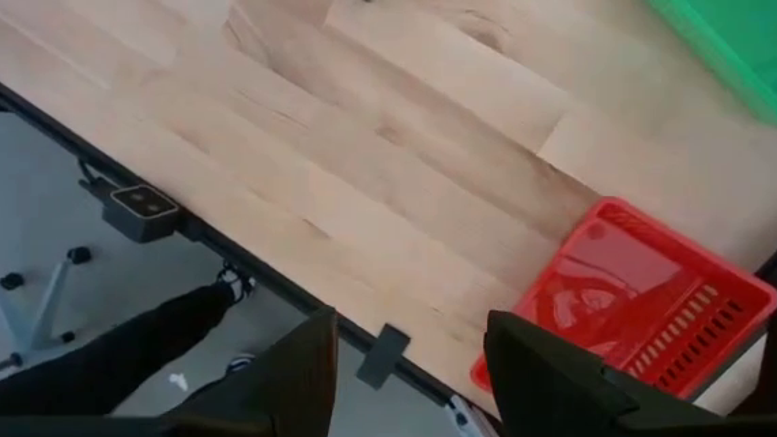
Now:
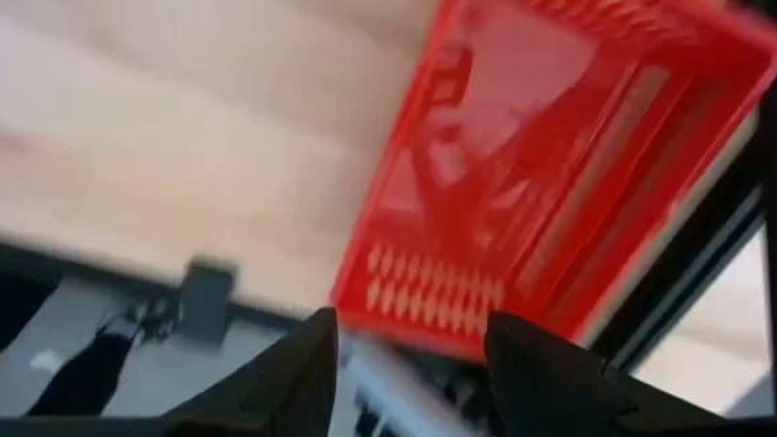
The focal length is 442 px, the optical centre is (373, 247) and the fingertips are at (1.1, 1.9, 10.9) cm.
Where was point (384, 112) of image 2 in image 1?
[529, 269]
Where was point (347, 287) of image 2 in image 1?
[482, 365]
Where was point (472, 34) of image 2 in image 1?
[591, 240]
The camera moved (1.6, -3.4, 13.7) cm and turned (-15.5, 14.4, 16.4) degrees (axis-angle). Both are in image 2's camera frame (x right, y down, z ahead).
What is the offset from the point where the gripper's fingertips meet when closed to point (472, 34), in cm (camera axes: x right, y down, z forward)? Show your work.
Match in image 1: (591, 240)
Lens distortion: small
Corrected for the turn = (591, 240) rotated by (15.5, -14.4, -16.4) degrees = (448, 78)
Shift in y = 78 - 34 = 44 px
Pixels from centre = 78 - 247 = -169 px
Depth = (focal length * move down - pixels from centre * move ahead) / shift = (442 * (-3.4) - (-169) * 13.7) / 44 = (-1502.8 - (-2315.3)) / 44 = 812.5 / 44 = 18.5 cm
Right of the camera = (x - centre x) * depth / focal length = (472 - 373) * 18.5 / 442 = 4.1 cm
Down from the camera = (y - centre y) * depth / focal length = (34 - 247) * 18.5 / 442 = -8.9 cm
From the fingertips = (right, down, depth) - fingertips = (4.1, -8.9, 18.5) - (1.1, 1.9, 10.9) = (3.0, -10.8, 7.6) cm
Between the fingers? no
